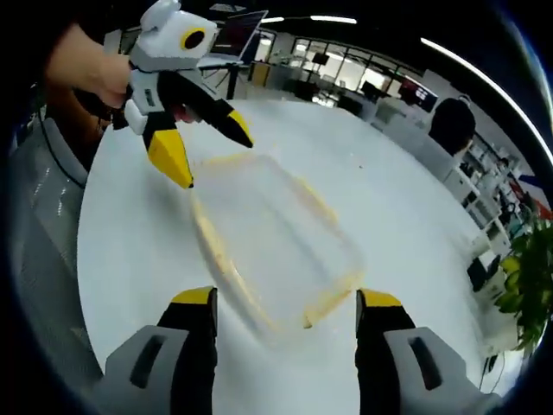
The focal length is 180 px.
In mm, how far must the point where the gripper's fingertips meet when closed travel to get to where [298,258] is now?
85

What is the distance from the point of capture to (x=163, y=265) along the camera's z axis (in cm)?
16.0

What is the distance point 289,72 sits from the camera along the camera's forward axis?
4.15m

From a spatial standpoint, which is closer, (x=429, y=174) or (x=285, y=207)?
(x=285, y=207)

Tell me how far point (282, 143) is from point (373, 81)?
19.388ft

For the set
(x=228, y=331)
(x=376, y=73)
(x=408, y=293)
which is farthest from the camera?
(x=376, y=73)

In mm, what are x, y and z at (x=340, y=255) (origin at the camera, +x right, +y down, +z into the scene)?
(76, 60, 229)

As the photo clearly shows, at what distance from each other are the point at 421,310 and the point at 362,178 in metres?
0.30

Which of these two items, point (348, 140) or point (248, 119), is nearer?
point (248, 119)

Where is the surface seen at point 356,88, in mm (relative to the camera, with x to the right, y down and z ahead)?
(2253, -3777, 4435)

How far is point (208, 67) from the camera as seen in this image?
0.44m

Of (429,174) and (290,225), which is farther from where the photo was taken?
(429,174)

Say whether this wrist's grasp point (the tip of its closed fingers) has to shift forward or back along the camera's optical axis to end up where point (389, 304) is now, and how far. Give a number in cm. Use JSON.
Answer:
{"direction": "back", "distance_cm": 5.2}

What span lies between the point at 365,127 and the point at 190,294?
3.196 ft

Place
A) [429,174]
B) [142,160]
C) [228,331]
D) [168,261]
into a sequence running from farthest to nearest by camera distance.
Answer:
1. [429,174]
2. [142,160]
3. [168,261]
4. [228,331]

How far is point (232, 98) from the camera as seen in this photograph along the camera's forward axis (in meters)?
0.76

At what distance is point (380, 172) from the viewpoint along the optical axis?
448 mm

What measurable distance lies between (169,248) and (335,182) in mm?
300

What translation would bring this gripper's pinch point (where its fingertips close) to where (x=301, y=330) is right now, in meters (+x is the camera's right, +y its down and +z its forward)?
(0.006, 0.064, 0.026)

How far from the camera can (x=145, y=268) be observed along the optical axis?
15.0 centimetres

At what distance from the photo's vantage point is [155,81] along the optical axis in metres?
0.10

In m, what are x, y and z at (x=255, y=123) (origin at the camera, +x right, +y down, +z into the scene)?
(-0.077, -0.236, 0.453)

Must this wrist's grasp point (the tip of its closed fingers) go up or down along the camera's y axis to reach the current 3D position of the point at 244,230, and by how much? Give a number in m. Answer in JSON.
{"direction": "up", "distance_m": 0.031}

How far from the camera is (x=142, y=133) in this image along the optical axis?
99 mm

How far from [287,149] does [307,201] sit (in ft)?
0.53

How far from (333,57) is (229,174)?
5943 millimetres

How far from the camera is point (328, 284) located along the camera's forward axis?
0.20 metres
